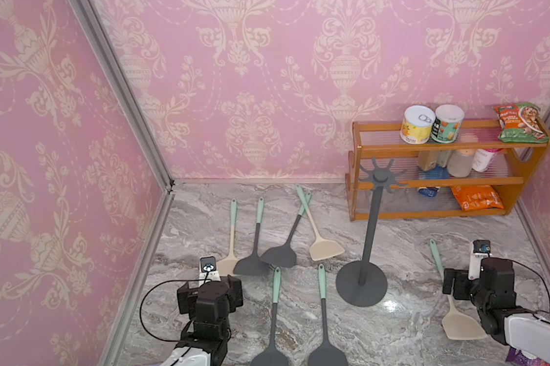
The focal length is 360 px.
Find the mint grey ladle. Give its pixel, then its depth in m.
(271, 365), 0.855 m
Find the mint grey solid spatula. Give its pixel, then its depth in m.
(329, 359), 0.835 m
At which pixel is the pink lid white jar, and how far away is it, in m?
(460, 162), 1.007 m
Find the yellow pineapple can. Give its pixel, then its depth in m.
(416, 128), 0.876 m
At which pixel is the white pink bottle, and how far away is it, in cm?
(483, 156), 98.5 cm
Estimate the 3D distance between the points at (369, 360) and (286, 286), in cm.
28.5
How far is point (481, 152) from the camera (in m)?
0.986
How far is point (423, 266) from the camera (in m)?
1.024
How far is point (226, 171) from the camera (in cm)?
123.6
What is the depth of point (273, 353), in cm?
86.8
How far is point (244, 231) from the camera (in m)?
1.098
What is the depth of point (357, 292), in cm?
97.3
